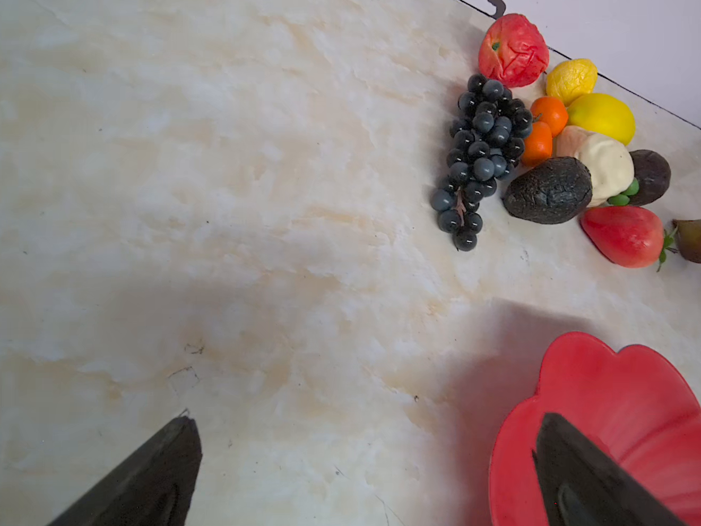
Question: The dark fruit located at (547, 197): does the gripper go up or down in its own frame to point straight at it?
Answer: Down.

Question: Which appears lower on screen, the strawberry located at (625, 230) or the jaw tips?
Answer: The jaw tips.

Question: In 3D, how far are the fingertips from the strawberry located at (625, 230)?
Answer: 37.3 centimetres.

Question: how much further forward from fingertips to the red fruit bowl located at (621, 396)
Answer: 12.9 centimetres.

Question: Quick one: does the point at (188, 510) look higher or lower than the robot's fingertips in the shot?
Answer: Lower.

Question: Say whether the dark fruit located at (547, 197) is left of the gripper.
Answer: No.

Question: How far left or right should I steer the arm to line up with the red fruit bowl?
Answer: Right 19.9 centimetres.

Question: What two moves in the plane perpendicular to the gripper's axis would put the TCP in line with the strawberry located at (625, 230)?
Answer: Right 26.2 centimetres, down 6.7 centimetres.

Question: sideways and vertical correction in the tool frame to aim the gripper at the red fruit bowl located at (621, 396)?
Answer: Right 19.9 centimetres, down 13.8 centimetres.

